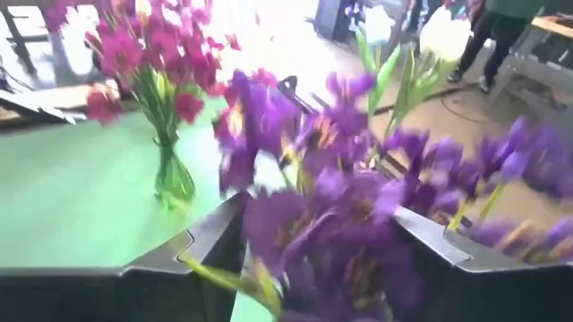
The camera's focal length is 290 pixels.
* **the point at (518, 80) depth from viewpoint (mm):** 2515
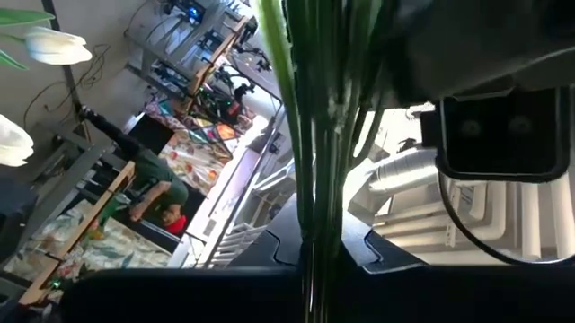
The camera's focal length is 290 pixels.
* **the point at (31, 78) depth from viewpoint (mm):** 2059
